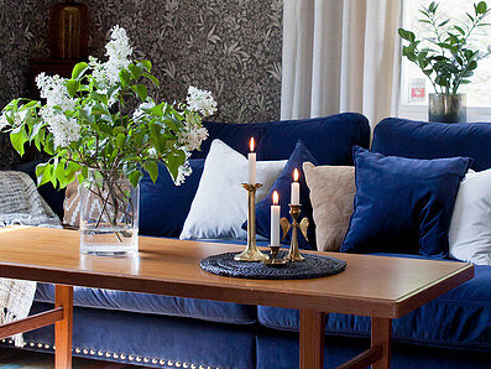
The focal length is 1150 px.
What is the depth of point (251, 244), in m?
3.187
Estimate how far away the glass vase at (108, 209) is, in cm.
327.1
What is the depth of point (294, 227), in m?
3.131
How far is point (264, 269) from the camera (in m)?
3.041
